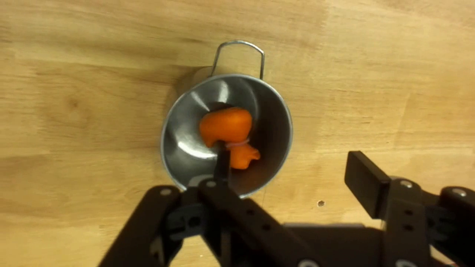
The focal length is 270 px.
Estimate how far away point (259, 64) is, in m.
0.24
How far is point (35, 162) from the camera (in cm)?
22.4
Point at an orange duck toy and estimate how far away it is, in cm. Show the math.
Location: (226, 123)
Opposite edges: (222, 109), (235, 168)
Size in pixels = sqrt((235 - 222)^2 + (168 - 109)^2) = 60 px
True size: about 5.0 cm
Depth = focal length * true size / size in pixels = 270 * 5.0 / 60 = 22.5 cm
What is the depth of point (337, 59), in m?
0.27
